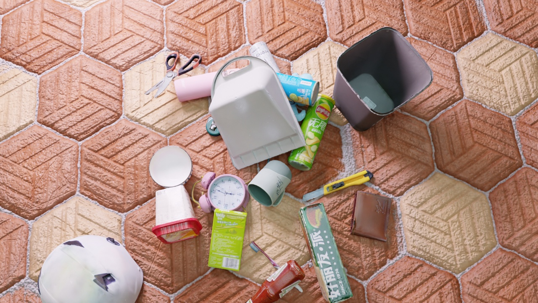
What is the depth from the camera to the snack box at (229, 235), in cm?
101.0
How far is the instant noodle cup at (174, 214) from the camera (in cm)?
101.8
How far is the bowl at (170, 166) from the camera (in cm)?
106.5
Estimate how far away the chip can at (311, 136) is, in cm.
109.1
